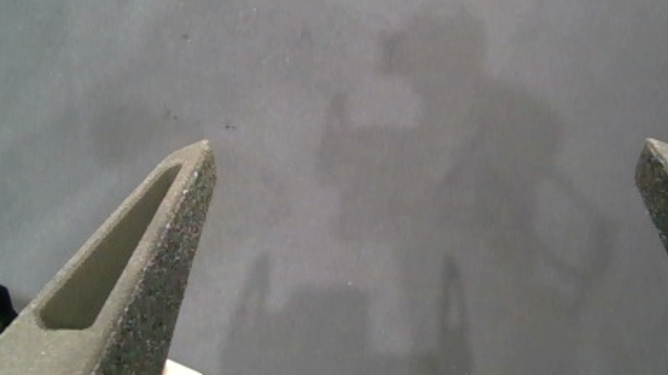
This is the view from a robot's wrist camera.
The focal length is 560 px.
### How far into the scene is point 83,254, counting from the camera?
Maybe 9.3 cm.

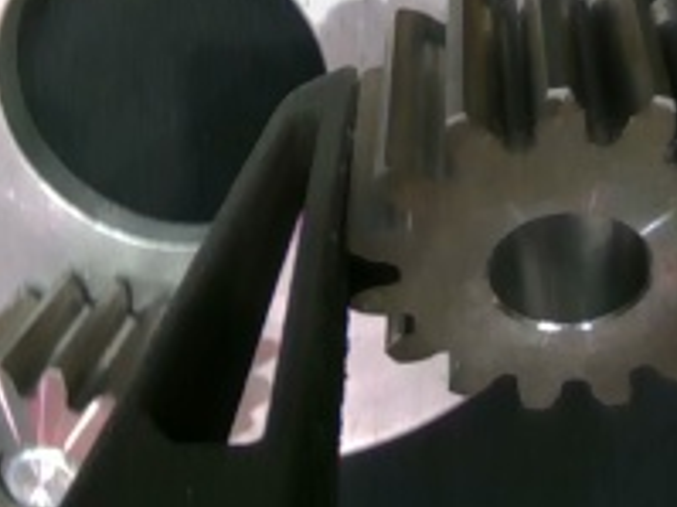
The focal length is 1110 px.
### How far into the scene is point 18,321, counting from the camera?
Maybe 17.7 cm.

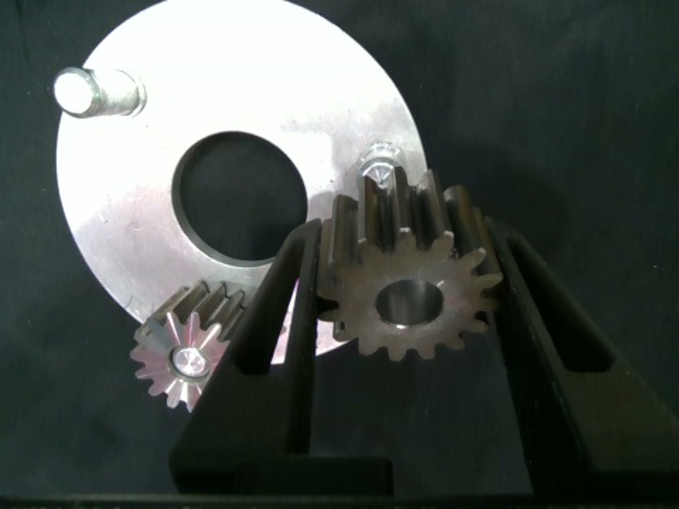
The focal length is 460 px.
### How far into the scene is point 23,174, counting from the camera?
Maybe 18.3 cm.

